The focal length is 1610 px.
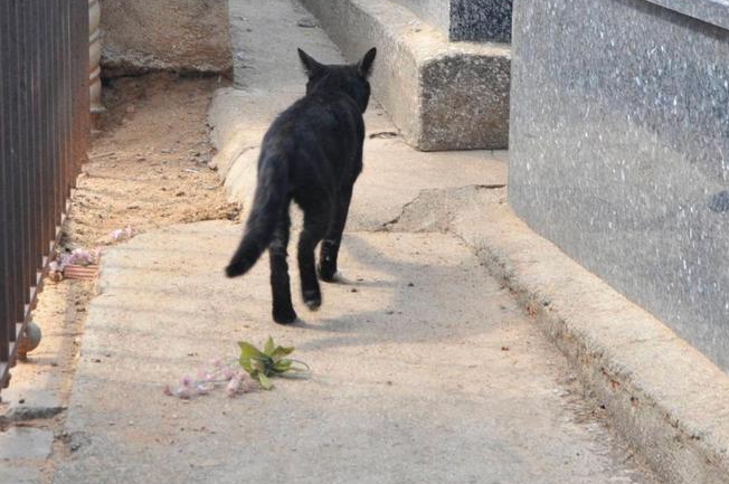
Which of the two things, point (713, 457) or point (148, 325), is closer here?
point (713, 457)

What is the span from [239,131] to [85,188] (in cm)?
75

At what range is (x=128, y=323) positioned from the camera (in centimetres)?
419

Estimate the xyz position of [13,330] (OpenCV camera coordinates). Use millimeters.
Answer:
(-767, 194, 3492)

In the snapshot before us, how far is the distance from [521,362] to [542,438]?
471 mm

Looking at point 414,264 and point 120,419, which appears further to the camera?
point 414,264

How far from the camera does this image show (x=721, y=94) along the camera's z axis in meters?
3.56

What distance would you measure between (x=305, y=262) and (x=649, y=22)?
3.74 feet

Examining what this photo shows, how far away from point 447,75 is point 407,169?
437mm

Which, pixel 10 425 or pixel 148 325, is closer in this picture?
pixel 10 425

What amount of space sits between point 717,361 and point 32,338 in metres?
1.57

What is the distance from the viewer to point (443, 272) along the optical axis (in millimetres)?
4722

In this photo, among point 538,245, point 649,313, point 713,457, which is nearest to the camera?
point 713,457

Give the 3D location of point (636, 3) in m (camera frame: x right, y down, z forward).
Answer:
(0.68, -0.59, 4.03)

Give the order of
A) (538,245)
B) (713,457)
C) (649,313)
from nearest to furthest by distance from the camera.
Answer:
(713,457) < (649,313) < (538,245)

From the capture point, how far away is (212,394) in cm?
378

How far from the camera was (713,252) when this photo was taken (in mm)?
3604

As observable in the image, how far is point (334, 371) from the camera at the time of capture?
397 cm

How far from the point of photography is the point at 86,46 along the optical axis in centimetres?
546

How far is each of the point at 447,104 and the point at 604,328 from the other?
229 cm

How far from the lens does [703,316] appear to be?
3.65 metres

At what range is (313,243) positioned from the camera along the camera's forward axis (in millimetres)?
4455

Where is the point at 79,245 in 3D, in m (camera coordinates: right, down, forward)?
(-0.93, 0.01, 5.23)
